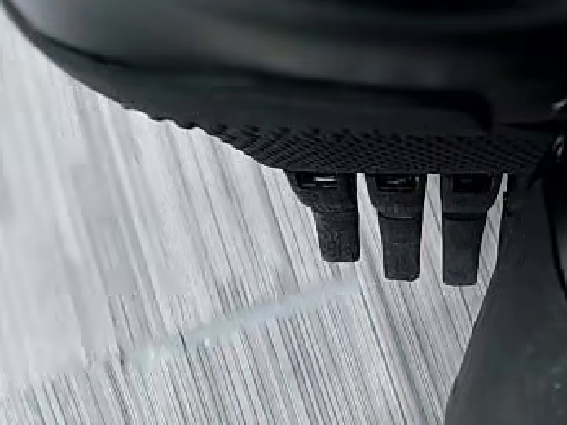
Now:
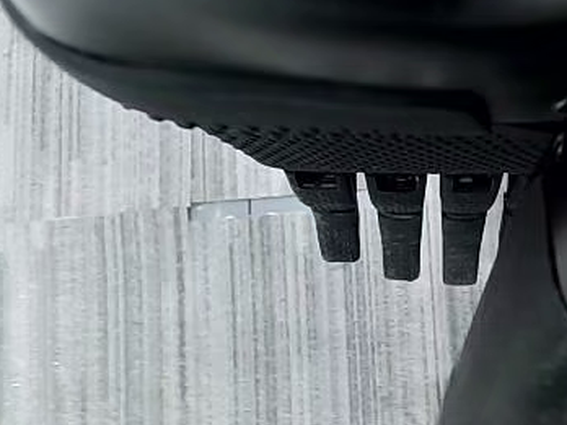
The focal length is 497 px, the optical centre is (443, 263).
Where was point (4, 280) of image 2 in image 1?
out of view
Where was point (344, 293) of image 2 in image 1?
[303, 399]
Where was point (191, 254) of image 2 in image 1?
[136, 401]
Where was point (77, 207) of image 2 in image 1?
[4, 386]
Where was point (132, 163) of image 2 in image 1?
[49, 323]
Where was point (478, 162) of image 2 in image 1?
on the gripper
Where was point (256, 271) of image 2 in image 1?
[208, 400]
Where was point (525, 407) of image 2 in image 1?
on the gripper
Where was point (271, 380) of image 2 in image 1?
out of view
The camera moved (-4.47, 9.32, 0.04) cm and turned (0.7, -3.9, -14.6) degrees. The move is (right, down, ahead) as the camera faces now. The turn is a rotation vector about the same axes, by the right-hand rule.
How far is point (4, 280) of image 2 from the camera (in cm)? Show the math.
Same point in image 1: out of view, so can't triangulate
Depth by eye ~ 65.1 cm
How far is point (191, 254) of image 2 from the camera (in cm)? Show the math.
Same point in image 1: (136, 401)
Lens distortion: small
With the camera's turn undone = (136, 401) rotated by (-0.7, 3.9, 14.6) degrees = (156, 327)
Shift in y = 327 - 254 = 73 px
Pixels from centre = 327 - 263 = 64 px
Depth = (focal length * move down - pixels from centre * move ahead) / shift = (497 * 9.32 - 64 * 0.04) / 73 = (4632.04 - 2.56) / 73 = 4629.48 / 73 = 63.4 cm
